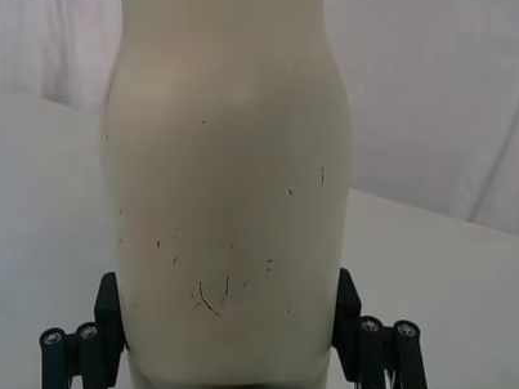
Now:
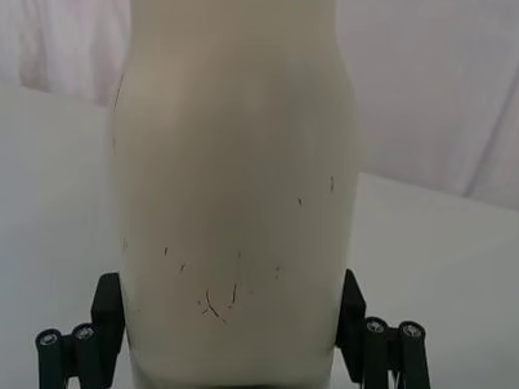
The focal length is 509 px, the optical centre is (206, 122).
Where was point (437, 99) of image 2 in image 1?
[445, 127]
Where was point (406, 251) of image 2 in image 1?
[412, 271]
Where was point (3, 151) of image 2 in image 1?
[28, 162]
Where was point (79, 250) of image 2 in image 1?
[103, 260]
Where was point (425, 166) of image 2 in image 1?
[432, 190]
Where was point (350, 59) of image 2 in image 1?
[363, 86]
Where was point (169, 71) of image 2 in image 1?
moved
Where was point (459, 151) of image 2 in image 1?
[465, 177]
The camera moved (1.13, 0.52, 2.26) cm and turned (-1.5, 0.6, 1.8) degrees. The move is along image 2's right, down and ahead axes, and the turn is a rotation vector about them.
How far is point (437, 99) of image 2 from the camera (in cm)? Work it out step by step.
Match in image 1: (445, 127)
Lens distortion: small
Corrected for the turn = (445, 127) rotated by (1.5, -0.6, -1.8) degrees = (438, 106)
Disparity in y = 106 − 99 = 7 px, too small to triangulate
Depth ≈ 42.0 cm
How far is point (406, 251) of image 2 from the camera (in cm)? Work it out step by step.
Match in image 1: (412, 271)
Lens distortion: small
Corrected for the turn = (412, 271) rotated by (1.5, -0.6, -1.8) degrees = (409, 250)
Disparity in x = 409 − 406 = 3 px, too small to triangulate
Depth ≈ 33.7 cm
